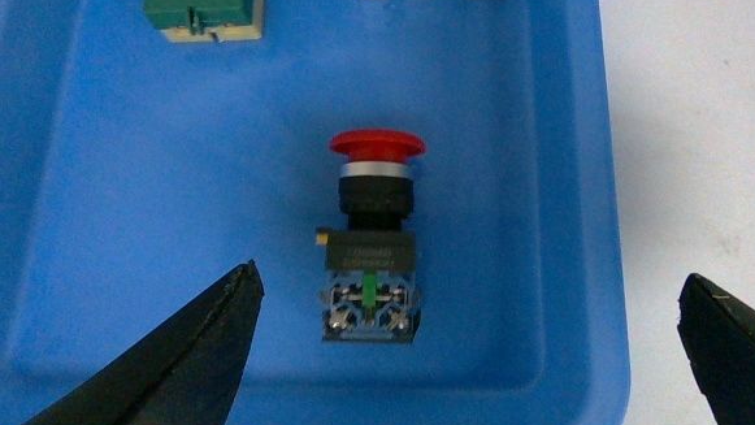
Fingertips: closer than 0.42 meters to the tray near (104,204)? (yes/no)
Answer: Yes
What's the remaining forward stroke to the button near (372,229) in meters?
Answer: 0.073 meters
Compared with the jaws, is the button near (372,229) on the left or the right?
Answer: Left
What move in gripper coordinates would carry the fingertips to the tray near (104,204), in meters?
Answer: 0.143 meters to the left / 0.059 meters down / 0.106 meters forward
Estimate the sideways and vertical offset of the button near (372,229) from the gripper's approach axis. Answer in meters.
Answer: 0.024 meters to the left / 0.047 meters down
